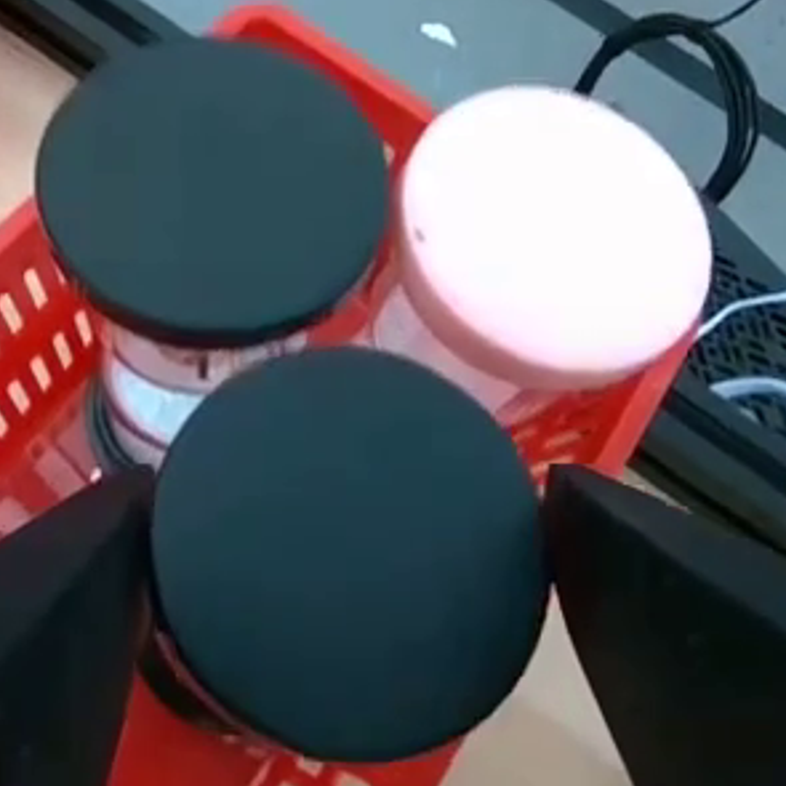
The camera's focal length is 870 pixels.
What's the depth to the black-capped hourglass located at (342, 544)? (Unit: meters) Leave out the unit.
0.090

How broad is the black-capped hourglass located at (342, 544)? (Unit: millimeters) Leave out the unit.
41

